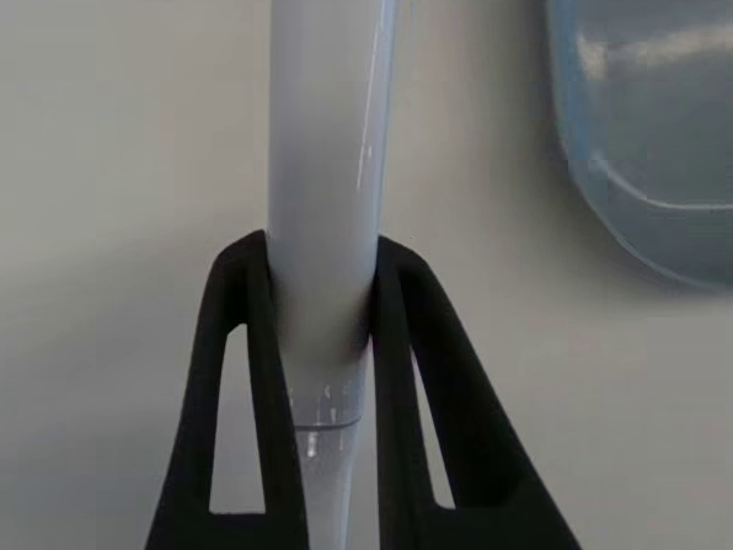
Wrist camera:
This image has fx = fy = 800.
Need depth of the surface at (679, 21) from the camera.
~8.2 in

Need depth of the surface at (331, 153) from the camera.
~3.9 in

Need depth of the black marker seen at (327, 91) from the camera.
~3.8 in

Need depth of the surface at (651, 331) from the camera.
~8.5 in

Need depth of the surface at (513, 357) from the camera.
~8.1 in

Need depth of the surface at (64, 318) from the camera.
~7.2 in

